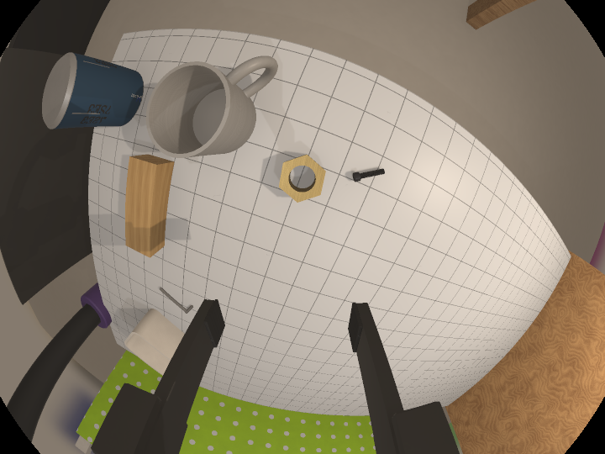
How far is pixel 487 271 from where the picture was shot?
0.25m

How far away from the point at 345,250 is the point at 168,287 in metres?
0.25

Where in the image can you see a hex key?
(176,302)

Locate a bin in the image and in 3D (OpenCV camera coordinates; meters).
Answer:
[157,338], at (-0.221, 0.170, 0.246)

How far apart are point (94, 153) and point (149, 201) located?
158 millimetres

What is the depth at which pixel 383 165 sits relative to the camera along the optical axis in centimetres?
20.1

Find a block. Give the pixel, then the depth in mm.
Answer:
[147, 203], 184 mm

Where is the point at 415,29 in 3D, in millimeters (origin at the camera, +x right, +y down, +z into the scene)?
(488, -855, 556)

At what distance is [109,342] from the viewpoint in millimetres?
1347

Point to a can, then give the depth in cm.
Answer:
(105, 104), 12.2 cm

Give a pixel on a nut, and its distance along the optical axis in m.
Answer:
[302,192], 0.193 m

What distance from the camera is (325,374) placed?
1.057 ft

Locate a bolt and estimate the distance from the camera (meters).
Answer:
(367,174), 0.198 meters

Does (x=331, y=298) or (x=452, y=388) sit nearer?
(x=331, y=298)

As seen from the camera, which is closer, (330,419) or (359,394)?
(359,394)

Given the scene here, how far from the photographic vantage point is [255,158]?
20.1 cm

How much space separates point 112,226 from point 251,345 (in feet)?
0.92

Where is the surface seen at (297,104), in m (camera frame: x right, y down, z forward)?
(-0.005, -0.116, 0.183)

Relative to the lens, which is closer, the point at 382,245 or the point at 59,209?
the point at 382,245

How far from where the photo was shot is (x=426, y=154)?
19.5cm

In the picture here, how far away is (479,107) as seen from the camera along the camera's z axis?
65.9 cm

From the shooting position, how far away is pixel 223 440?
0.31 metres

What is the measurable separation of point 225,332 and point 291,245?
0.18 metres
